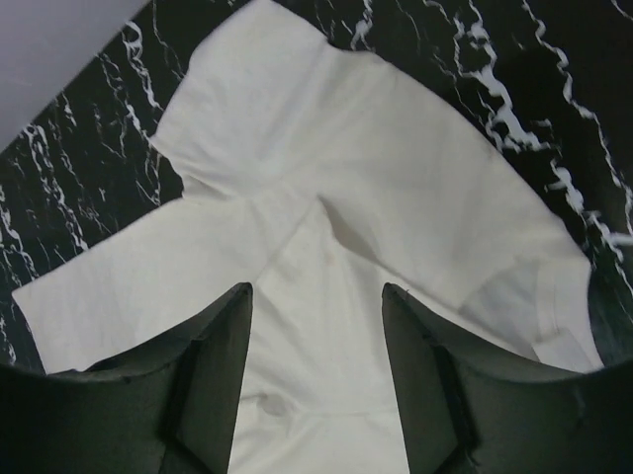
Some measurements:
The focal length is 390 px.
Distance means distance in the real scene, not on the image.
The estimated distance from point (507, 246) to point (458, 57) is 13.1 cm.
The camera sees point (507, 246) at a depth of 26.1 cm.
Out of point (4, 103) and point (465, 41), closest to the camera is point (465, 41).
The distance from point (465, 41) to point (564, 261) is 15.7 cm.
Along the camera's viewing axis, point (291, 270) is 34.3 cm out.
The depth of point (564, 261) is 24.8 cm.
